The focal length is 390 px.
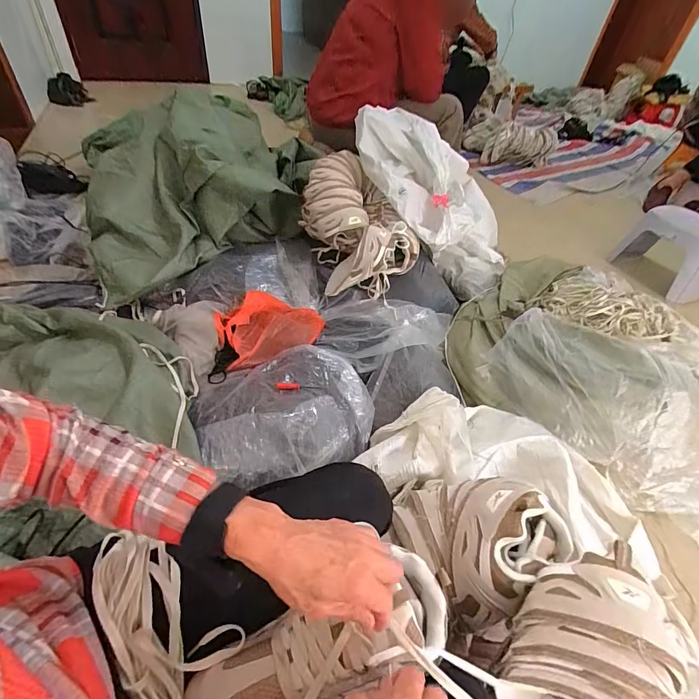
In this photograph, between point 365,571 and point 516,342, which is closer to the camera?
point 365,571

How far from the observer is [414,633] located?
0.350 metres

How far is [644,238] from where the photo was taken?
1.676m

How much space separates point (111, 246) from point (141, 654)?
3.475 ft

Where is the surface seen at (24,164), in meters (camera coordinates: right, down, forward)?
(-1.376, -0.785, 1.633)

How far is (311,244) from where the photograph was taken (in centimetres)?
119.3

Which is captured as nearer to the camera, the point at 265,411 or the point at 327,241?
the point at 265,411

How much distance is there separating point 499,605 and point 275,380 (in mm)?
569

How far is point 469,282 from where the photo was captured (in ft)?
4.156

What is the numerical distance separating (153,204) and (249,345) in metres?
0.582

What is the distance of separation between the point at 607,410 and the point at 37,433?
3.240 feet

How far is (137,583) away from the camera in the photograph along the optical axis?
34.9cm

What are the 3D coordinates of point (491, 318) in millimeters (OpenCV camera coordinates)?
(404, -89, 1096)

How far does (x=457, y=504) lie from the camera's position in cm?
49.0

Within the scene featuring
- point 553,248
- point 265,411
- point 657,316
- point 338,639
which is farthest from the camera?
point 553,248

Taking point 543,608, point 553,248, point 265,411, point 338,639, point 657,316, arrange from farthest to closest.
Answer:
point 553,248, point 657,316, point 265,411, point 543,608, point 338,639

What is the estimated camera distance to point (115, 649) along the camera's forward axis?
0.321 m

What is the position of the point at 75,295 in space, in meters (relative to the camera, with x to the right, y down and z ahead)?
(-0.711, -0.140, 1.001)

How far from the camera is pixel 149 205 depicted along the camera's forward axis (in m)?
1.153

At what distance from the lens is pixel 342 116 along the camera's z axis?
62.89 inches

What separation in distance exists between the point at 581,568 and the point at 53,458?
1.593ft

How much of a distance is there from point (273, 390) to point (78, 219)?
1.137 metres

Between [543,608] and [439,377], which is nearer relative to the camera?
[543,608]
